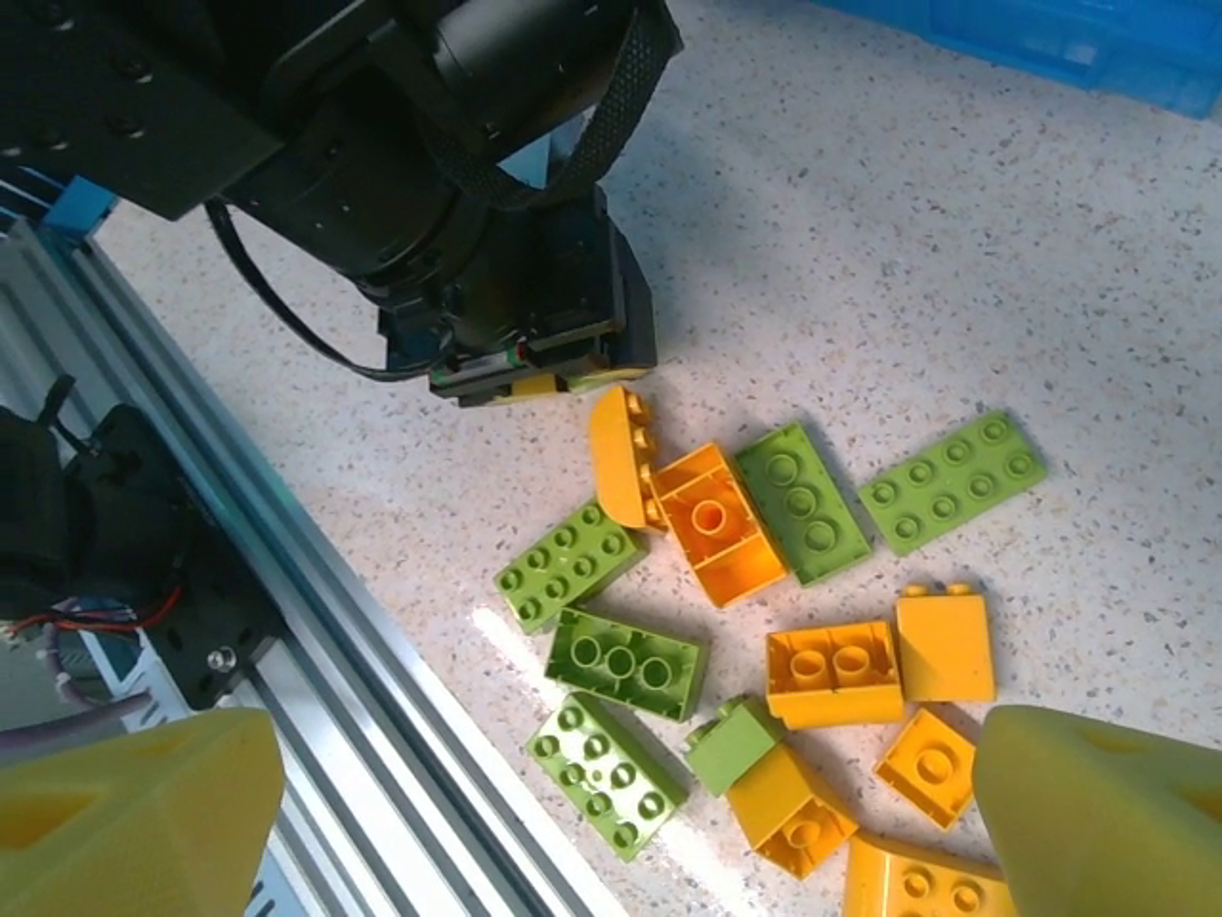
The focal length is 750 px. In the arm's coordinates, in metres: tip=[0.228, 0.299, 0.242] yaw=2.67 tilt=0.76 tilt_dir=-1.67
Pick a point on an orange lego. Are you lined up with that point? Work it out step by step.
Orange lego: at (833, 677)
Where the gripper would land if lowered vertically: (802, 679)
Offset right in the image ≈ 0.010 m
Offset up in the image ≈ 0.001 m
Image right, in the arm's axes = (cos(yaw), sin(yaw)) = (cos(2.67), sin(2.67)) = (-0.891, 0.454)
Image up, in the arm's axes = (-sin(yaw), cos(yaw)) = (-0.454, -0.891)
Move = offset right × image right + offset up × image up = 0.010 × (-0.891, 0.454) + 0.001 × (-0.454, -0.891) = (-0.009, 0.004) m
Goal = tip + move = (0.228, 0.299) + (-0.009, 0.004) = (0.219, 0.303) m
Length of the move = √((-0.009)² + 0.004²) = 0.010 m
Lined up (within 0.02 m)? 0.010 < 0.02, so yes
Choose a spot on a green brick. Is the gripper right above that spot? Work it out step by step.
Green brick: at (986, 463)
Where the gripper would land if lowered vertically: (802, 679)
Offset right in the image ≈ 0.073 m
Offset up in the image ≈ 0.081 m
Image right, in the arm's axes = (cos(yaw), sin(yaw)) = (cos(2.67), sin(2.67)) = (-0.891, 0.454)
Image up, in the arm's axes = (-sin(yaw), cos(yaw)) = (-0.454, -0.891)
Move = offset right × image right + offset up × image up = 0.073 × (-0.891, 0.454) + 0.081 × (-0.454, -0.891) = (-0.102, -0.039) m
Goal = tip + move = (0.228, 0.299) + (-0.102, -0.039) = (0.126, 0.260) m
Length of the move = √((-0.102)² + (-0.039)²) = 0.109 m
Lined up (within 0.02 m)? 0.109 ≥ 0.02, so no
